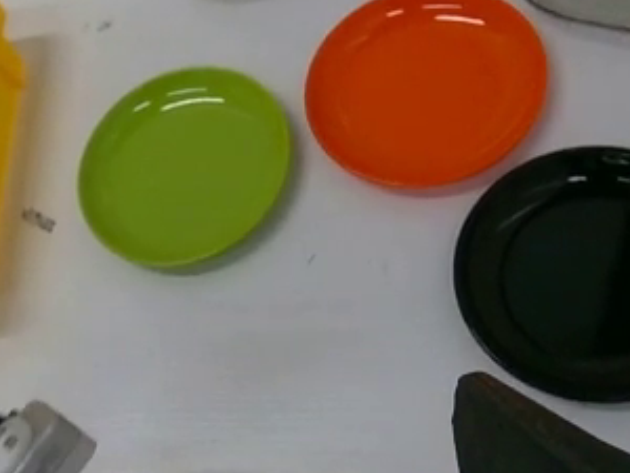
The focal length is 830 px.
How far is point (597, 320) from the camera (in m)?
0.45
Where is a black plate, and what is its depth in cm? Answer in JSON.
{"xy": [601, 263], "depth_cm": 45.8}
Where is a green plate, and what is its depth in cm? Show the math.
Pixel: (181, 173)
Opposite edges: (106, 245), (262, 89)
Size in the image = √((262 − 106)² + (245 − 89)²) = 221 px
Actual size ≈ 14.9 cm
Depth = focal length × actual size ÷ size in the image = 830 × 14.9 ÷ 221 = 56.0 cm
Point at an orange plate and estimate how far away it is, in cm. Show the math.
Pixel: (425, 85)
Opposite edges: (312, 123), (543, 46)
Size in the image = √((543 − 312)² + (123 − 46)²) = 243 px
Actual size ≈ 15.1 cm
Depth = focal length × actual size ÷ size in the image = 830 × 15.1 ÷ 243 = 51.6 cm
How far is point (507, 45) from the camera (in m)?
0.53
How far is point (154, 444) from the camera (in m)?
0.50
